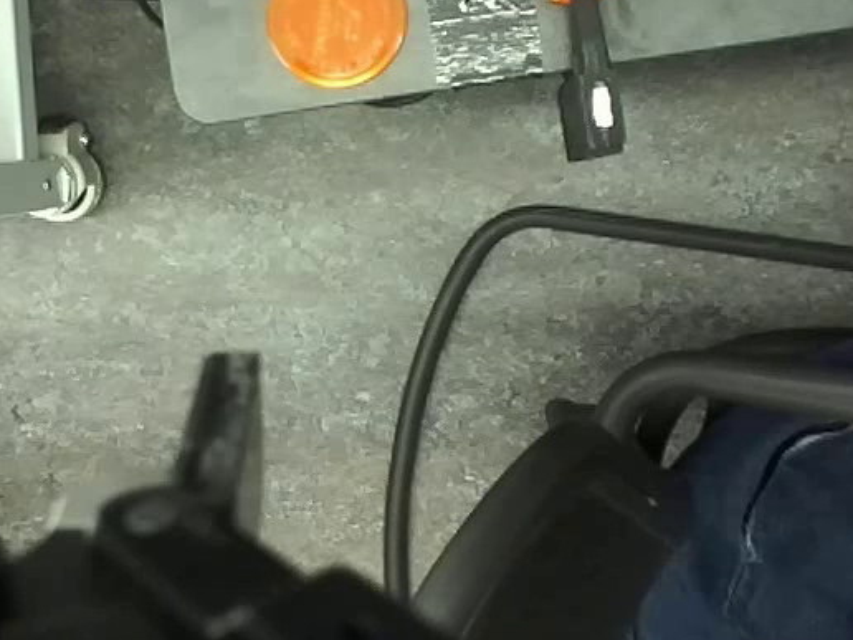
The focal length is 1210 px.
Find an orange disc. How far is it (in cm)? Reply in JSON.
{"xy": [339, 14], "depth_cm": 60.8}
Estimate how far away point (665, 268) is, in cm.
131.3
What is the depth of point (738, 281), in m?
1.300
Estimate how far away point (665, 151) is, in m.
1.306
